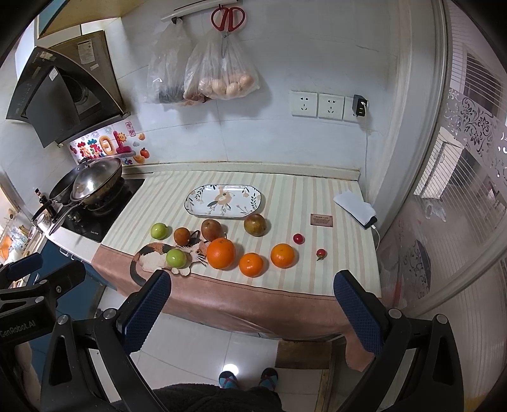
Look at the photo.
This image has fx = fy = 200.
If both were equally far from the lens, would the green apple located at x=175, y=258 block less of the view behind it than the floral plate located at x=217, y=201? yes
Would placing the floral plate located at x=217, y=201 require less free space than placing the green apple? no
